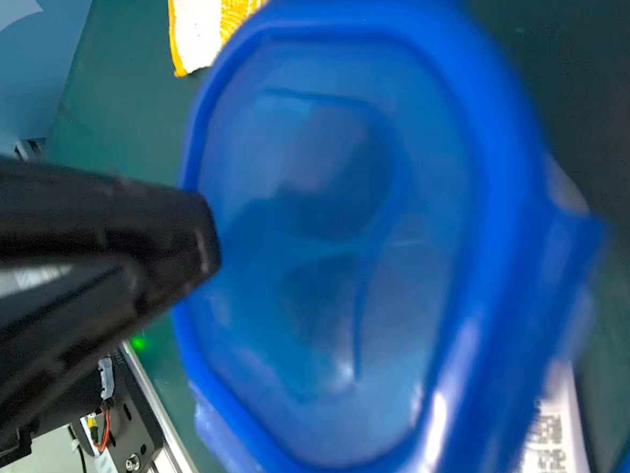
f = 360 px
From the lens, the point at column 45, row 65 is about 17.1 inches away.
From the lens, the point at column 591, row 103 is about 6.1 inches away.
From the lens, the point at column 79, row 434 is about 16.3 inches away.
